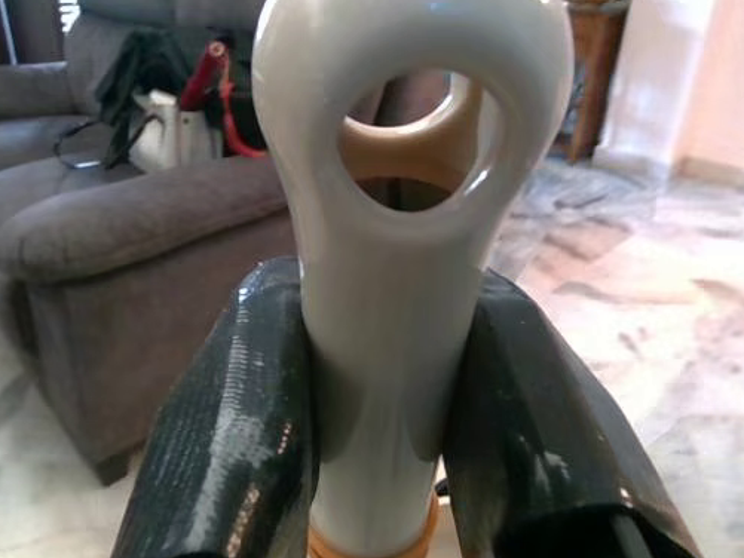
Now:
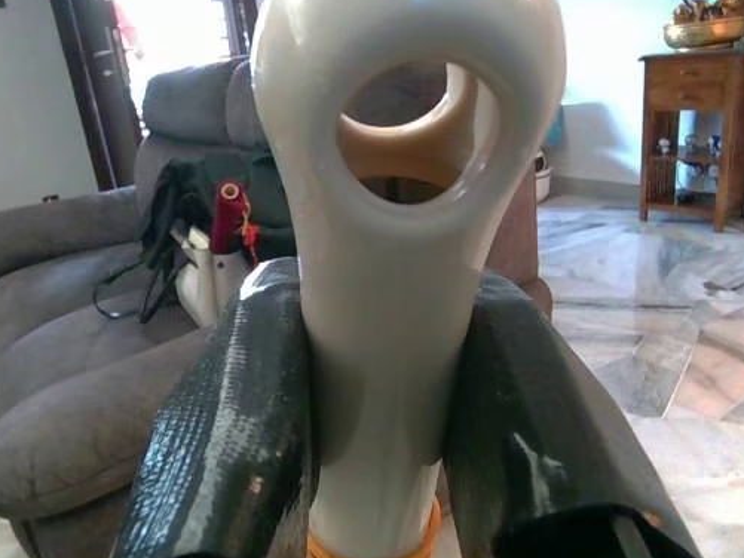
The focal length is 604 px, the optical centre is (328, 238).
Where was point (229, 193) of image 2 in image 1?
[216, 51]
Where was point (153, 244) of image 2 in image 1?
[115, 103]
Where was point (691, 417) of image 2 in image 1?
[532, 290]
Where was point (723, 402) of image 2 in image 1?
[555, 281]
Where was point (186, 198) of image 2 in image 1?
[150, 64]
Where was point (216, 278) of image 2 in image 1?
[180, 132]
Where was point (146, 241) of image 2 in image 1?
[106, 101]
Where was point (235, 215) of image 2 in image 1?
[216, 72]
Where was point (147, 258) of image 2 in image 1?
[107, 117]
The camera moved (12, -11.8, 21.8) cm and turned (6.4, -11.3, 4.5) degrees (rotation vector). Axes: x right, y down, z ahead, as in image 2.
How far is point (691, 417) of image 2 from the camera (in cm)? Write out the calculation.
Same point in image 1: (532, 290)
Lens distortion: small
With the camera's turn undone = (532, 290) rotated by (-6.4, 11.3, -4.5) degrees = (688, 344)
Disparity in y = 344 − 417 = -73 px
Pixels from centre = 344 − 238 = 106 px
Depth = (focal length × move down − pixels from centre × move ahead) / disparity = (604 × (-11.8) − 106 × 21.8) / (-73) = (-7127.2 − 2310.8) / (-73) = -9438 / (-73) = 129.3 cm
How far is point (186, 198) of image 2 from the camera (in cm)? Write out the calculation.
Same point in image 1: (150, 64)
Lens distortion: small
With the camera's turn undone = (150, 64) rotated by (-6.4, 11.3, -4.5) degrees = (267, 149)
Disparity in x = 267 − 186 = 81 px
Pixels from centre = 267 − 328 = -61 px
Depth = (focal length × move right − pixels from centre × move ahead) / disparity = (604 × 12 − (-61) × 21.8) / 81 = (7248 − (-1329.8)) / 81 = 8577.8 / 81 = 105.9 cm
